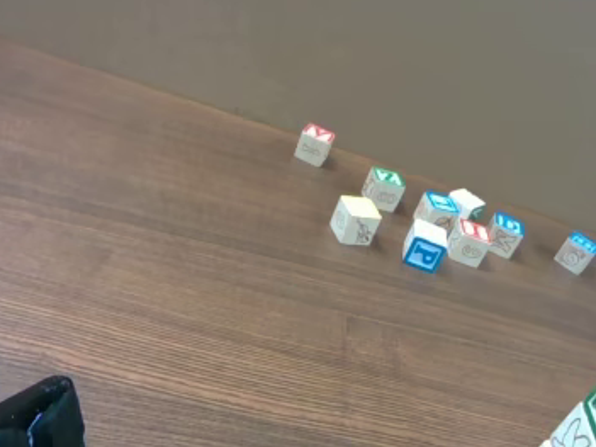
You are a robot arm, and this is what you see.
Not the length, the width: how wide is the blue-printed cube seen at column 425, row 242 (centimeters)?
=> 4
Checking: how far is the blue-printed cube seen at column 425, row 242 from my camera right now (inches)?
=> 18
